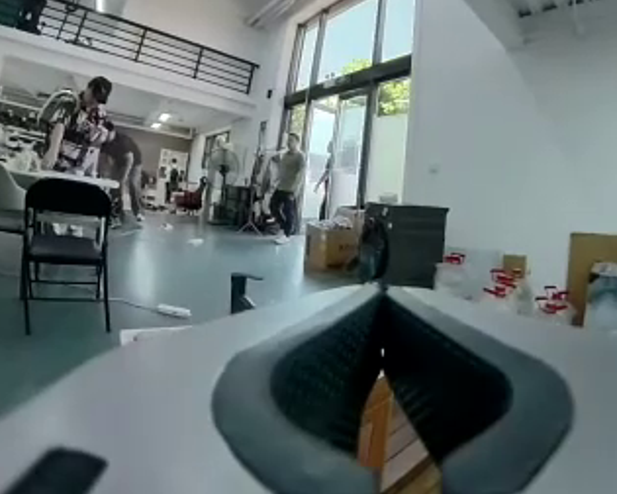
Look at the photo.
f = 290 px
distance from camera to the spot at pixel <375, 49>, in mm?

3496 millimeters

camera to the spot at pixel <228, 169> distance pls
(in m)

5.562 meters

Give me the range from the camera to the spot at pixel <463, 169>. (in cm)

240.4 centimeters

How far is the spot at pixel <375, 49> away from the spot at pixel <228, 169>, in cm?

347.6 centimeters

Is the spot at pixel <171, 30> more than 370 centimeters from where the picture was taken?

yes

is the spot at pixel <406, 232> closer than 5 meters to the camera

yes

